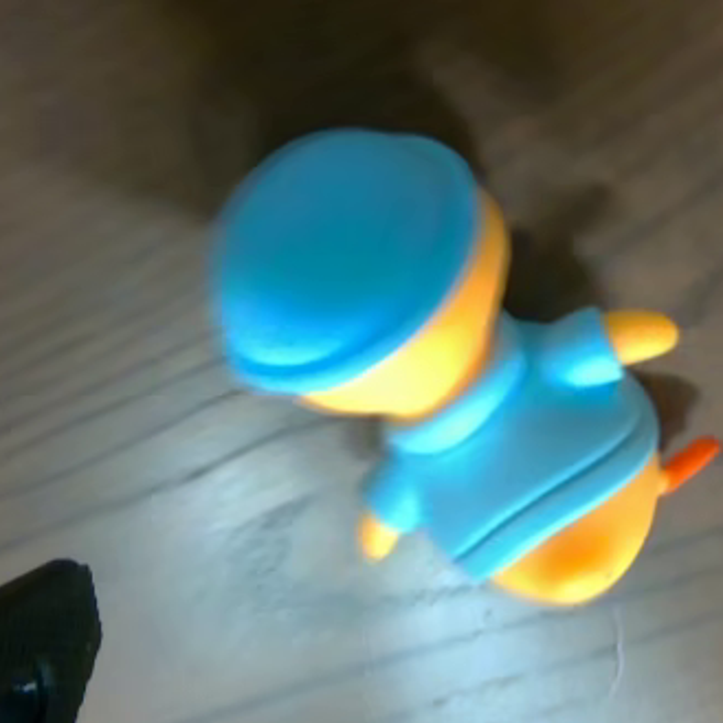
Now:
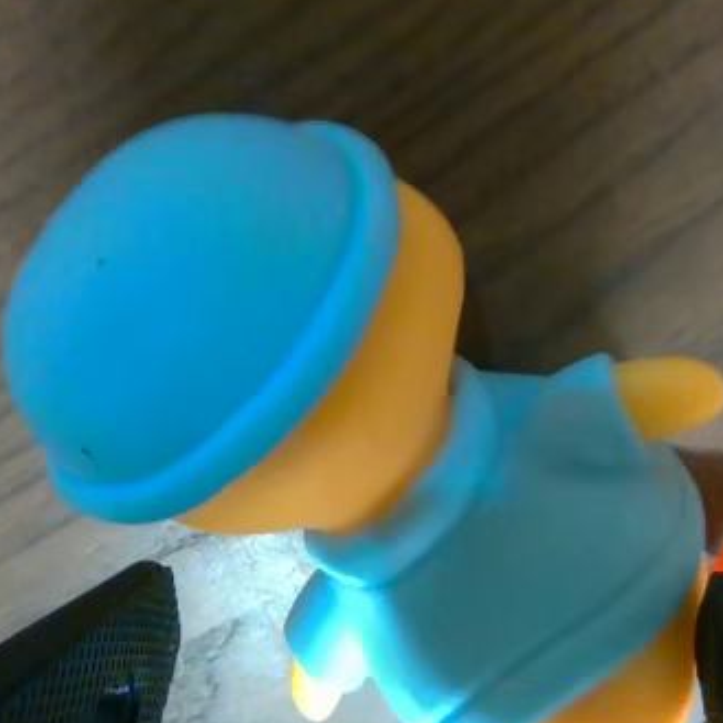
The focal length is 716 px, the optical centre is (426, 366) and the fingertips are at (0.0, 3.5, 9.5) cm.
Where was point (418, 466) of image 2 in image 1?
[469, 375]
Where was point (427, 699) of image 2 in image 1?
[461, 534]
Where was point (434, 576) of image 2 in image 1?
[482, 445]
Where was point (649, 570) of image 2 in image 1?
[616, 452]
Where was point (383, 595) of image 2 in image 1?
[447, 457]
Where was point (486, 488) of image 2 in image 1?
[512, 392]
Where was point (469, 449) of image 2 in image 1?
[503, 365]
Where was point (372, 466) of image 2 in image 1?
[442, 373]
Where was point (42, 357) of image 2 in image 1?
[245, 289]
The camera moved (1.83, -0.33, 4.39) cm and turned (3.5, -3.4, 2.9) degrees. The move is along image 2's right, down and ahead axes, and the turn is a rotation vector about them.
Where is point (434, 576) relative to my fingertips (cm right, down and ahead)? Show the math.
Same point in image 1: (482, 445)
Lens distortion: small
Without the rotation = (482, 445) rotated by (-3.5, 3.4, -2.9) degrees = (531, 486)
Shift in x = 531 − 434 = 97 px
Pixels from centre = 531 − 426 = 105 px
Depth = (focal length × move right − pixels from centre × move ahead) ÷ shift = (716 × 1.83 − 105 × 4.39) ÷ 97 = (1310.28 − 460.95) ÷ 97 = 849.33 ÷ 97 = 8.8 cm
Right of the camera = (x − centre x) × depth ÷ focal length = (434 − 426) × 8.8 ÷ 716 = 0.1 cm
Down from the camera = (y − centre y) × depth ÷ focal length = (576 − 366) × 8.8 ÷ 716 = 2.6 cm
From the fingertips = (right, down, depth) − fingertips = (0.1, 2.6, 8.8) − (0.0, 3.5, 9.5) = (0.1, -0.9, -0.7) cm
Between the fingers? maybe
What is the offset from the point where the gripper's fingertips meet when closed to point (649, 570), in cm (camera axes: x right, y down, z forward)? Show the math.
Same point in image 1: (616, 452)
Lens distortion: small
Without the rotation = (616, 452) rotated by (-3.5, 3.4, -2.9) degrees = (670, 488)
Shift in y = 488 − 570 = -82 px
Pixels from centre = 488 − 366 = 122 px
Depth = (focal length × move down − pixels from centre × move ahead) ÷ shift = (716 × (-0.33) − 122 × 4.39) ÷ (-82) = (-236.28 − 535.58) ÷ (-82) = -771.86 ÷ (-82) = 9.4 cm
Right of the camera = (x − centre x) × depth ÷ focal length = (649 − 426) × 9.4 ÷ 716 = 2.9 cm
Down from the camera = (y − centre y) × depth ÷ focal length = (570 − 366) × 9.4 ÷ 716 = 2.7 cm
From the fingertips = (right, down, depth) − fingertips = (2.9, 2.7, 9.4) − (0.0, 3.5, 9.5) = (2.9, -0.8, -0.1) cm
Between the fingers? maybe
